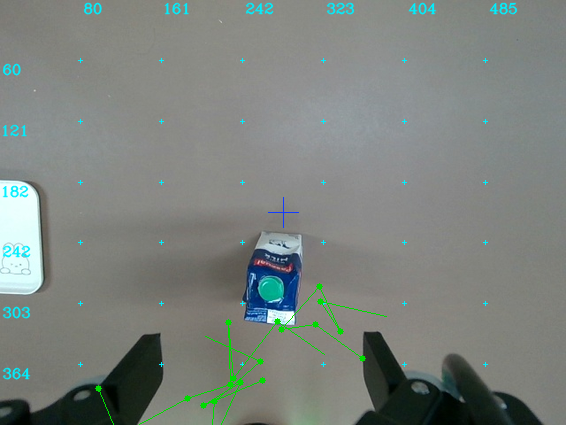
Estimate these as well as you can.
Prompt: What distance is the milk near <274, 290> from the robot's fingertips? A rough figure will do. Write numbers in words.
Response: Twenty-eight centimetres

